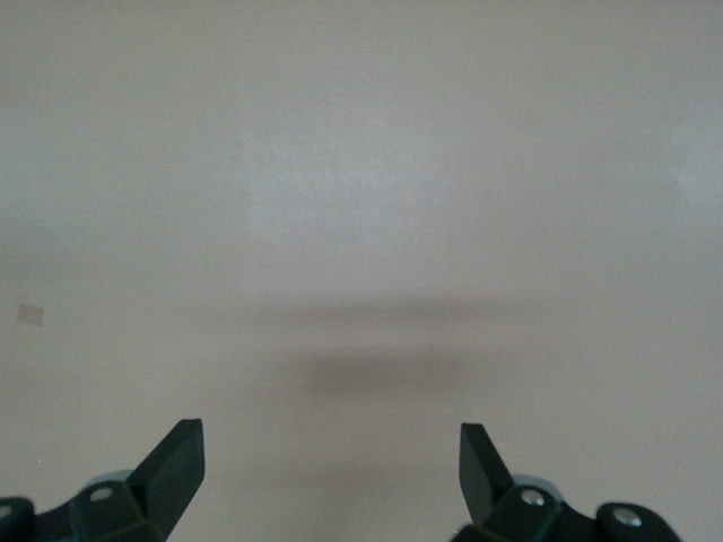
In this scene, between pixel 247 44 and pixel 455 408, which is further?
pixel 455 408

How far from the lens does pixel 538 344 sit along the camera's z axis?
0.564 metres

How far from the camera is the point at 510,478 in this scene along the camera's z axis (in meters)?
0.115

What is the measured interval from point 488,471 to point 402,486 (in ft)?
1.693

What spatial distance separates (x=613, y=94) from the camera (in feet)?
1.761

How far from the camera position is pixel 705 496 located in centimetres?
58.9

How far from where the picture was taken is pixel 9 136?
52.5 cm

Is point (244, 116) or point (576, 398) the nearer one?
point (244, 116)

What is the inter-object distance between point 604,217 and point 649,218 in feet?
0.189

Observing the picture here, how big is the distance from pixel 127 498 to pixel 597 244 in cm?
57.8

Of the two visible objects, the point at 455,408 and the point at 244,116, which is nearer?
the point at 244,116

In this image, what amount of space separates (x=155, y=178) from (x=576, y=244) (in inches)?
20.97

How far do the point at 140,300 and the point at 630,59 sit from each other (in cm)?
67.9

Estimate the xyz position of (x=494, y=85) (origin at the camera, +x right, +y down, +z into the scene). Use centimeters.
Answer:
(15.9, -23.0, 53.3)

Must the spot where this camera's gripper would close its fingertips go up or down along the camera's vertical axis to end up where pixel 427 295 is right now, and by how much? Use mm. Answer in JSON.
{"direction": "up", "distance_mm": 31}

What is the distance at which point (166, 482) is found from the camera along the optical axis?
121mm

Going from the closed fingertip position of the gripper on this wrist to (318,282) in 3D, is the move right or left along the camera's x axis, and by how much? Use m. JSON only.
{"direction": "left", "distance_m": 0.047}

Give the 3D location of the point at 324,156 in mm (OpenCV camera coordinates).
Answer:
(-49, -143, 535)

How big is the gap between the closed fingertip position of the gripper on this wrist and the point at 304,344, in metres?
0.400

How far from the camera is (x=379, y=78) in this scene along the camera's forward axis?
0.528 meters

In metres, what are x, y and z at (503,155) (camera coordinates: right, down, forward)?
(0.172, -0.146, 0.541)

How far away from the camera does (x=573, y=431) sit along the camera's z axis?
0.577 metres

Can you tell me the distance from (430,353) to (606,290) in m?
0.240

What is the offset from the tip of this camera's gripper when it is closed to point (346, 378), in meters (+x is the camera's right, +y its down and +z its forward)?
(-0.013, 0.077, 0.399)

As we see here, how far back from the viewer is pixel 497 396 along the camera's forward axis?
56.9cm
